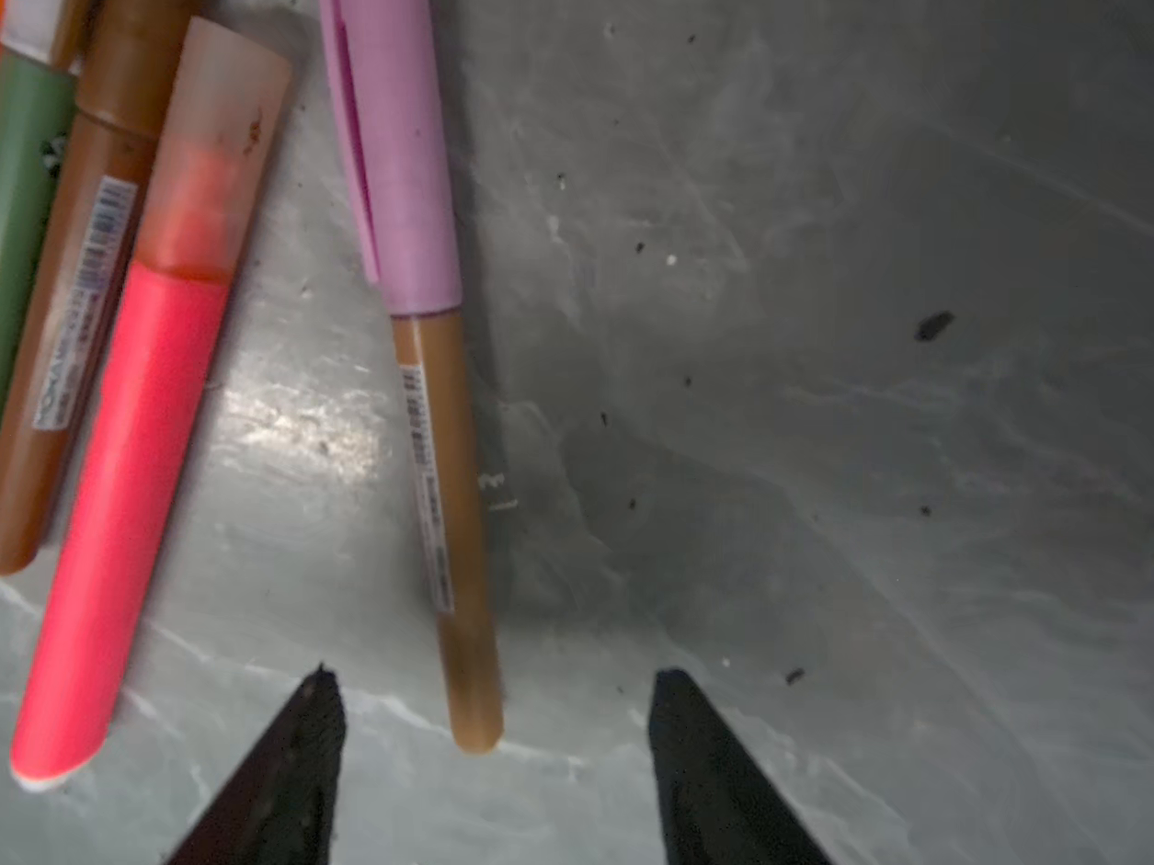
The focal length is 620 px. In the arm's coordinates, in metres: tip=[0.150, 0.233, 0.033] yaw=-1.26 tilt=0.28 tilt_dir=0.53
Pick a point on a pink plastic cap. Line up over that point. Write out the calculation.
Pink plastic cap: pixel (407, 130)
Where the gripper would land: (488, 626)
Gap right in the picture ≈ -0.012 m
Gap up in the picture ≈ 0.081 m
Picture right, in the arm's axes = (cos(yaw), sin(yaw)) = (cos(-1.26), sin(-1.26)) = (0.306, -0.952)
Picture up, in the arm's axes = (-sin(yaw), cos(yaw)) = (0.952, 0.306)
Move = gap right · picture right + gap up · picture up = -0.012 · (0.306, -0.952) + 0.081 · (0.952, 0.306) = (0.073, 0.036) m
New position = tip + move = (0.150, 0.233) + (0.073, 0.036) = (0.223, 0.269) m
Length of the move = √(0.073² + 0.036²) = 0.081 m
Lined up before moving (within 0.02 m)? 0.081 ≥ 0.02, so no
